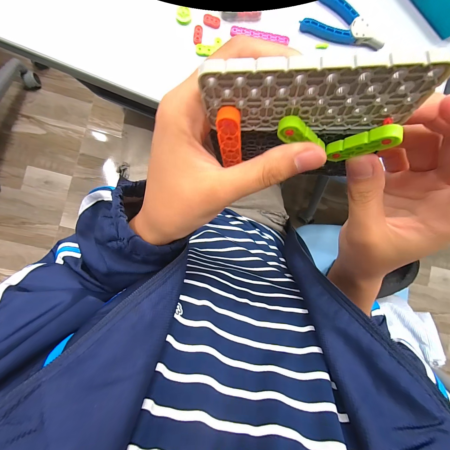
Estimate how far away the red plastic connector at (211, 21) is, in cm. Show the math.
Opposite edges: (203, 18), (220, 24)
Actual size ≈ 2.6 cm
Size in the image = √((220 - 203)² + (24 - 18)²) = 18 px
Focal length ≈ 220 px
Distance = focal length · actual size / size in the image = 220 · 2.6 / 18 = 31.8 cm
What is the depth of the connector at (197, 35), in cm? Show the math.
Opposite edges: (198, 25), (196, 44)
Actual size ≈ 2.8 cm
Size in the image = √((198 - 196)² + (44 - 25)²) = 19 px
Distance = focal length · actual size / size in the image = 220 · 2.8 / 19 = 32.4 cm
